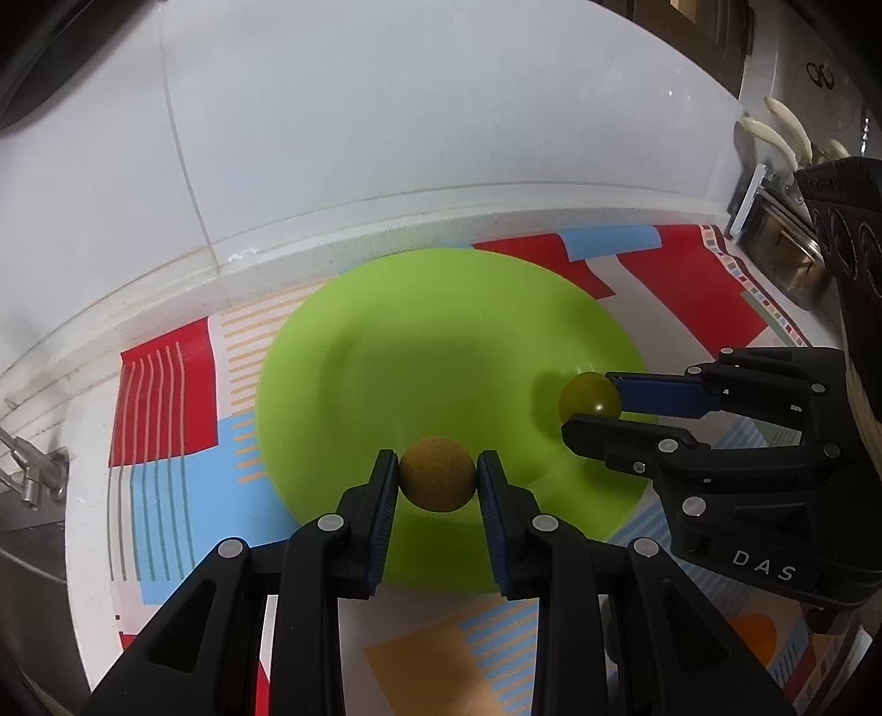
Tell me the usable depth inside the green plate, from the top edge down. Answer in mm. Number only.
16
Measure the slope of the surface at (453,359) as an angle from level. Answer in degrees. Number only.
3
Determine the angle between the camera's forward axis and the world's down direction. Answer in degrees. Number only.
40
